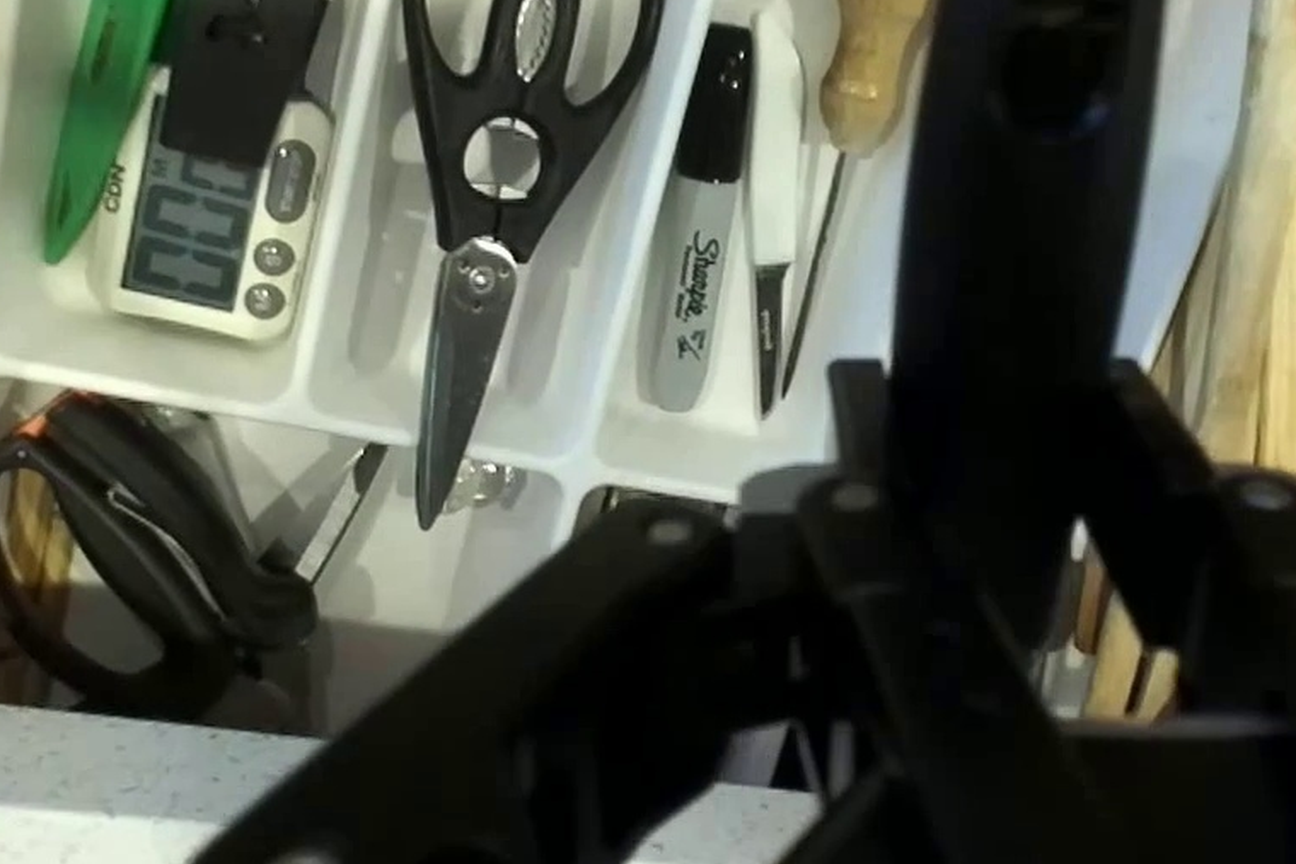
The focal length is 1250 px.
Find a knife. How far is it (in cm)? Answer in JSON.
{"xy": [776, 97], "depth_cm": 42.2}
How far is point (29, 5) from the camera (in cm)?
35.6
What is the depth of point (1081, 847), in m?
0.074
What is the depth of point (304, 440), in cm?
43.3
